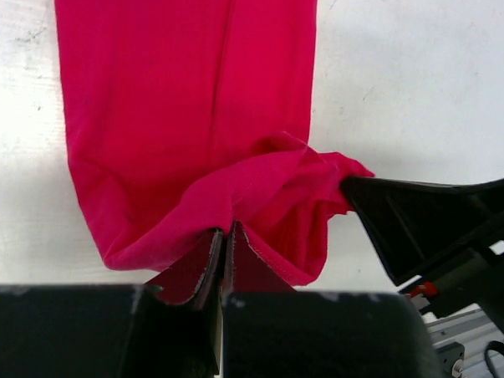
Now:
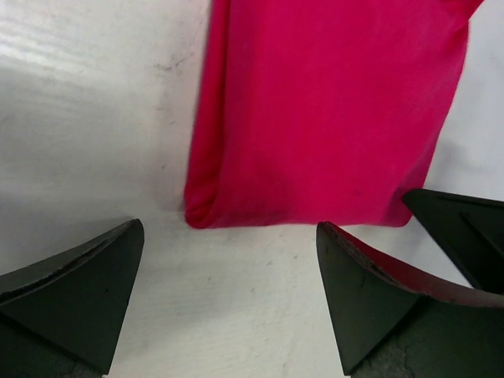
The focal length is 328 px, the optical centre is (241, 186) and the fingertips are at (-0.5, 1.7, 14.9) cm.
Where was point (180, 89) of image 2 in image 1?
[40, 53]
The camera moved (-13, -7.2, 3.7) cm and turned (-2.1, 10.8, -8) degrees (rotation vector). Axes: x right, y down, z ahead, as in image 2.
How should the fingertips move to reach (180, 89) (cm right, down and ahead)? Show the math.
In image 1: (40, 53)
Lens distortion: small
Without the rotation = (40, 53) rotated by (2.1, -10.8, 8) degrees = (-36, -18)
Disparity in x = -36 - 180 = -216 px
Pixels from centre = -36 - 241 = -277 px
Depth = (focal length * move right - pixels from centre * move ahead) / disparity = (328 * (-13) - (-277) * 3.7) / (-216) = (-4264 - (-1024.9)) / (-216) = -3239.1 / (-216) = 15.0 cm
Right of the camera = (x - centre x) * depth / focal length = (180 - 241) * 15.0 / 328 = -2.8 cm
Down from the camera = (y - centre y) * depth / focal length = (89 - 186) * 15.0 / 328 = -4.4 cm
Offset = (right, down, depth) - fingertips = (-2.8, -4.4, 15.0) - (-0.5, 1.7, 14.9) = (-2.3, -6.1, 0.1) cm
Between the fingers? no
